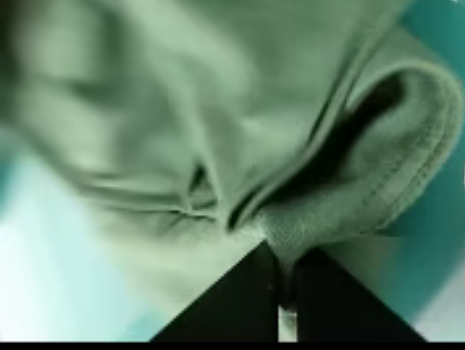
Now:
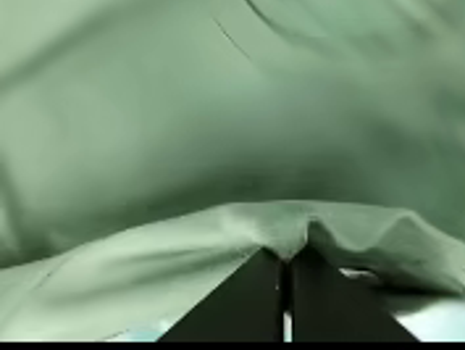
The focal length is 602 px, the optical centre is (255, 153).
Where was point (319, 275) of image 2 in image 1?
on the gripper
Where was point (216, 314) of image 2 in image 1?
on the gripper
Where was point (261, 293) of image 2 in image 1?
on the gripper
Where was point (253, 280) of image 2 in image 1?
on the gripper
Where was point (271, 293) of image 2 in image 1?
on the gripper
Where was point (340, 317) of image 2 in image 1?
on the gripper
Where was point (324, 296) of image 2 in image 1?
on the gripper
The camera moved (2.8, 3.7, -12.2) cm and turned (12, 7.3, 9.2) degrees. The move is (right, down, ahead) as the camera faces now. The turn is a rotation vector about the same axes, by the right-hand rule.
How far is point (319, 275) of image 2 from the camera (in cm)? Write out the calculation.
In image 1: it moves with the camera, so can't triangulate
Depth by eye ≈ 13.6 cm
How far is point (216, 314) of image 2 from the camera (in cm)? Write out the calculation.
In image 1: it moves with the camera, so can't triangulate
Depth by eye ≈ 11.7 cm
